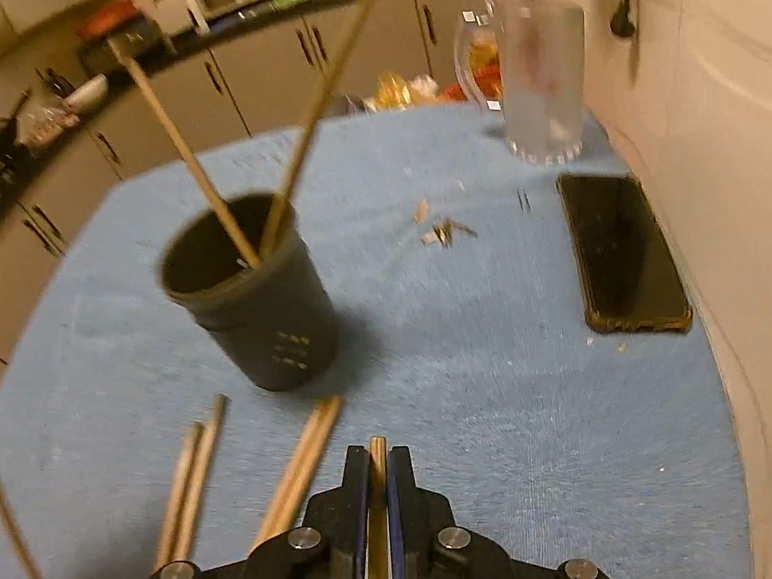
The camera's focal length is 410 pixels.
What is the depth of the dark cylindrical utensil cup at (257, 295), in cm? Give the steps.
Physical span ≈ 6.9 cm
Edges: (196, 321), (316, 272)
Span in the image = √((316 − 196)² + (321 − 272)²) = 130 px
Distance from the camera = focal length × physical span / span in the image = 410 × 6.9 / 130 = 21.8 cm
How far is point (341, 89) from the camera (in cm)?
122.9
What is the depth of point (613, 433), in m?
0.196
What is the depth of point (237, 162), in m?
0.452
